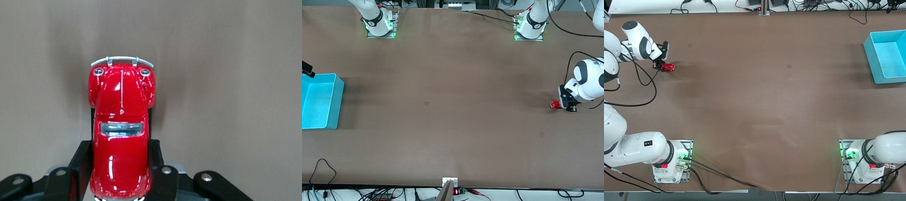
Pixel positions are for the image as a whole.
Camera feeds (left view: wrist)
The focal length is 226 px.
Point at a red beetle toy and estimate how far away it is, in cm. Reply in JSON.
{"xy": [120, 132], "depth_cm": 13.2}
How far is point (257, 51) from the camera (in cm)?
16.7
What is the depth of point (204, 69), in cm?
16.7
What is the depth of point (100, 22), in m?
0.158
